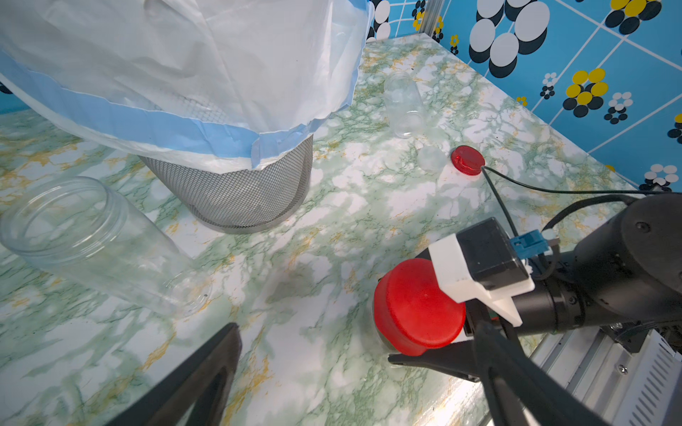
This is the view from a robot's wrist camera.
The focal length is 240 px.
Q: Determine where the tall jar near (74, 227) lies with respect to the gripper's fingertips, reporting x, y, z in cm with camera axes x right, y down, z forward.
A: (-16.7, -3.5, 4.8)
